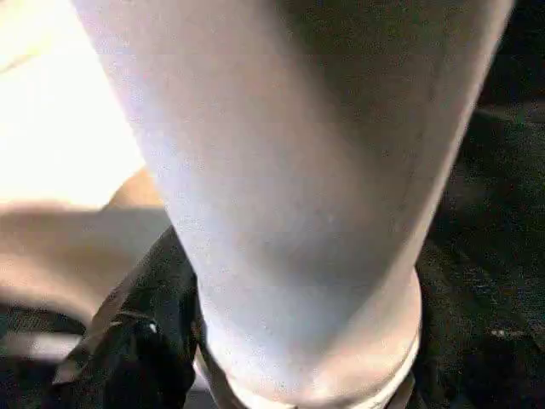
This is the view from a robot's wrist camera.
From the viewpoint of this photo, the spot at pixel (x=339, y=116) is 4.1 cm away.
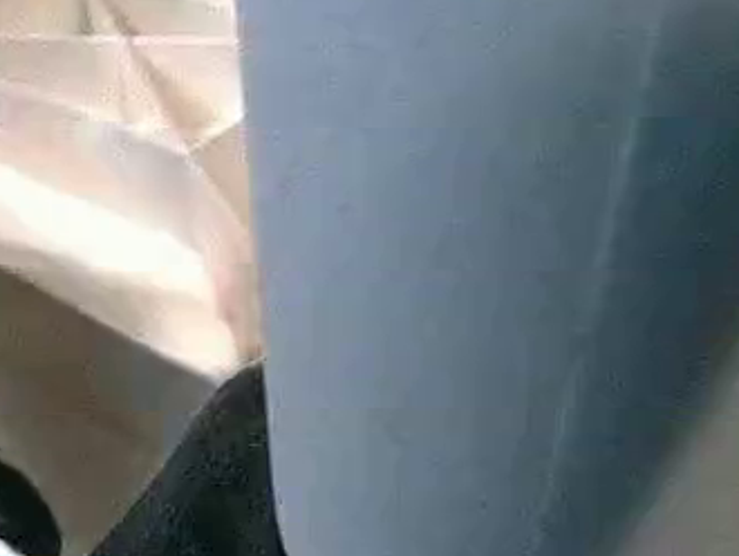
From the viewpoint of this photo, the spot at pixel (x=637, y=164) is 4.4 cm away.
